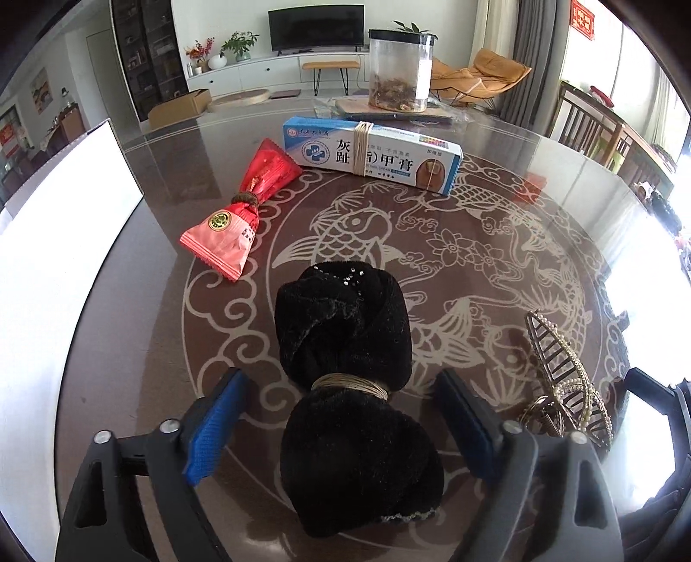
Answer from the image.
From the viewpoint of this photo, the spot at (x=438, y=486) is 6.6 centimetres away.
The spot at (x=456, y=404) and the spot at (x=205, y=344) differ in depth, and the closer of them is the spot at (x=456, y=404).
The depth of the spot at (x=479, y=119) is 33.3 centimetres.
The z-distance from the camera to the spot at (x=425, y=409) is 11.4 centimetres.
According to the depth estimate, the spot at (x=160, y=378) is 12.0 centimetres from the camera.
